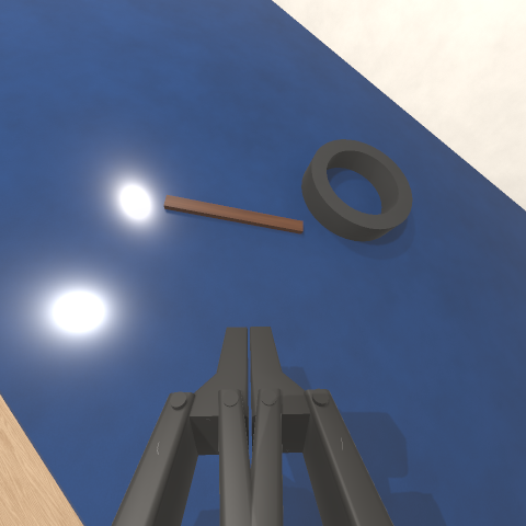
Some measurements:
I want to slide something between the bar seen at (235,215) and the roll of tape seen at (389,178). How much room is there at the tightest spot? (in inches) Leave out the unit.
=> 0.7
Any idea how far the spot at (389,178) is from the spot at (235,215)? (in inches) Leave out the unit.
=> 6.6
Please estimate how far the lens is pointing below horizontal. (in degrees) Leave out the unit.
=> 64
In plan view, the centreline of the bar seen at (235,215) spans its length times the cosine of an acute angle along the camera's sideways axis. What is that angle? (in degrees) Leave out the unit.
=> 4
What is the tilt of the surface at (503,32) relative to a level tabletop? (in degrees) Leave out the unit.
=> 90
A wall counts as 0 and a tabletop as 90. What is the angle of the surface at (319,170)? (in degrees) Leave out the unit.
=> 90
